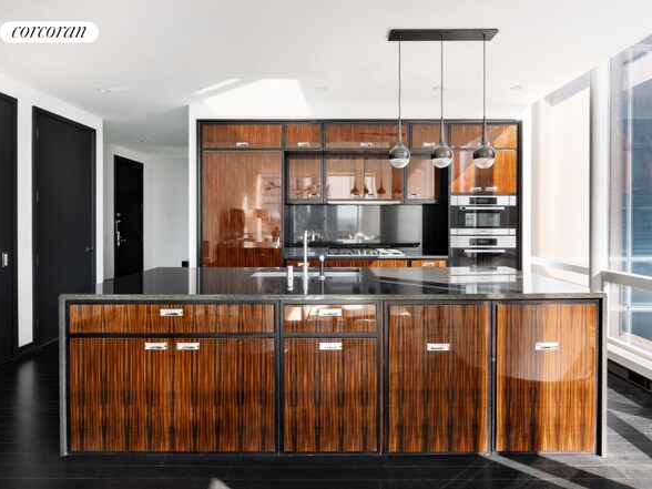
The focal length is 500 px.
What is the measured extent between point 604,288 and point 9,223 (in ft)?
17.4

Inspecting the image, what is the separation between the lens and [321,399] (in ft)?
8.33

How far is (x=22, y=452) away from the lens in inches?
104

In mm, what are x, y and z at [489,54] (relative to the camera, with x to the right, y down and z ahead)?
(1256, -1456, 3792)

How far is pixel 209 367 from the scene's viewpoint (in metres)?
2.54

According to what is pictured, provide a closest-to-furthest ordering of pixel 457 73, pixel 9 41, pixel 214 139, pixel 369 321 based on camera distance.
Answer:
pixel 369 321 → pixel 9 41 → pixel 457 73 → pixel 214 139

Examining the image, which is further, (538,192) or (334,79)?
(538,192)

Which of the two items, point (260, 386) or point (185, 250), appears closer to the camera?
point (260, 386)

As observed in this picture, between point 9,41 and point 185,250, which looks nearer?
point 9,41

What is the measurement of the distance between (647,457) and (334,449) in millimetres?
1616

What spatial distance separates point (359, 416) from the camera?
8.33ft

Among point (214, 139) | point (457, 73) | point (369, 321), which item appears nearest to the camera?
point (369, 321)

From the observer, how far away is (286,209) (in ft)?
19.1

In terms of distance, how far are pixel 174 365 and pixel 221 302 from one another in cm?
40

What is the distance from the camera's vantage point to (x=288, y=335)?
2.52m

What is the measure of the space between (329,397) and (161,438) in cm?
89

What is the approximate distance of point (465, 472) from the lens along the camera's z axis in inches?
94.3

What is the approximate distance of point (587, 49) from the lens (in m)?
3.68

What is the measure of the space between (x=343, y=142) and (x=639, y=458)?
393cm

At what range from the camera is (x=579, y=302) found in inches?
99.4

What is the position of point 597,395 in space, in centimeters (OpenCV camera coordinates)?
(140, 78, 254)

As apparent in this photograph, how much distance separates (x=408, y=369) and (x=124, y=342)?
146cm

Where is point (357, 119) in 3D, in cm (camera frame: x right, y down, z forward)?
(35, -137, 543)
